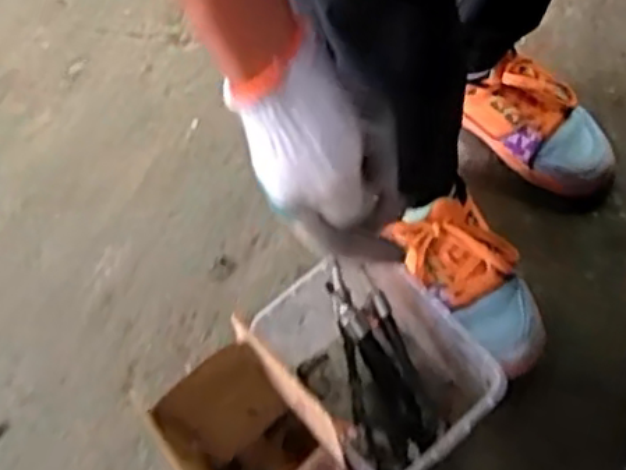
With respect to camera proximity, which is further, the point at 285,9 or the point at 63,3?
the point at 63,3

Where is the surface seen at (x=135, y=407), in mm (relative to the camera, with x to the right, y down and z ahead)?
(-176, 172, 913)

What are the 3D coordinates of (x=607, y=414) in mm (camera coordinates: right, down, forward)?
(286, 174, 833)

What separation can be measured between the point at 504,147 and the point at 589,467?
1.104ft

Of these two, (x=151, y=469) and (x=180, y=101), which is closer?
(x=151, y=469)

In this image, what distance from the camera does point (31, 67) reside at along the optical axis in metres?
1.103

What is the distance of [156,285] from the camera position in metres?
0.964

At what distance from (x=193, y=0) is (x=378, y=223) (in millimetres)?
199

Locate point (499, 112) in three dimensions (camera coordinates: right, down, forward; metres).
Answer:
(0.198, -0.130, 0.891)

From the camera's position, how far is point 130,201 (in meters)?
1.001

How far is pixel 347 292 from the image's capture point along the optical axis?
815 mm

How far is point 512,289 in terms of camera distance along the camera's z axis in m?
0.833

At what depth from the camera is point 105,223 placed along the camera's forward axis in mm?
995

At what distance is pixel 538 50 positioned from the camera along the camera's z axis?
101.7 centimetres

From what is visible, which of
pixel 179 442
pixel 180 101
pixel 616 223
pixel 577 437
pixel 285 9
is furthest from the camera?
pixel 180 101

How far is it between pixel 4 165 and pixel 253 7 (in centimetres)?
68.7

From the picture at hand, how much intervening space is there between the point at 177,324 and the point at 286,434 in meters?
0.173

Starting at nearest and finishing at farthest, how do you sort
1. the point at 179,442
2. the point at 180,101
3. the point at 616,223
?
the point at 179,442 < the point at 616,223 < the point at 180,101

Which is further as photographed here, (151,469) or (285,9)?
(151,469)

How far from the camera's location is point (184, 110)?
1.046 metres

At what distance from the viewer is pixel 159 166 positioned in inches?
39.98

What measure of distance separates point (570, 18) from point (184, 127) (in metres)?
0.490

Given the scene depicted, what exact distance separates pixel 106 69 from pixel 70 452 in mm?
462
